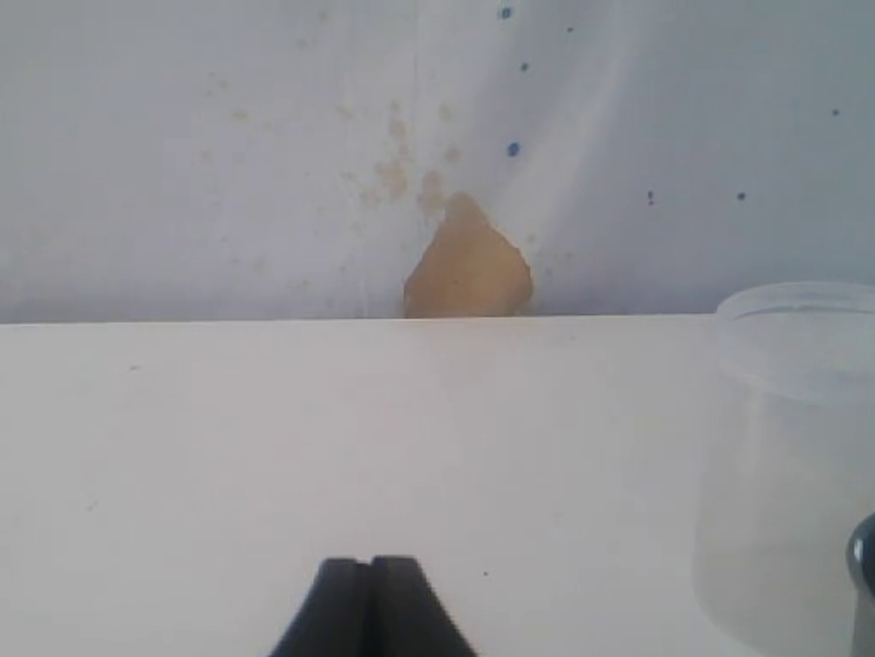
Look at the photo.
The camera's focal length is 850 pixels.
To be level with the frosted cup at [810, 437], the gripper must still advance 19.2 cm.
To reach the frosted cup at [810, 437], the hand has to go right.
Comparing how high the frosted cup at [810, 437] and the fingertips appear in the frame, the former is higher.
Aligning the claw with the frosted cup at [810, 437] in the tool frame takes 16.8 cm right and 6.2 cm down.
